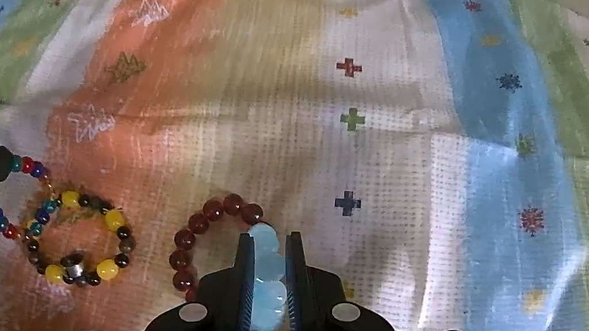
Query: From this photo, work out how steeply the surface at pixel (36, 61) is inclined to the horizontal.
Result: about 0°
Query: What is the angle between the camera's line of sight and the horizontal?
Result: about 65°
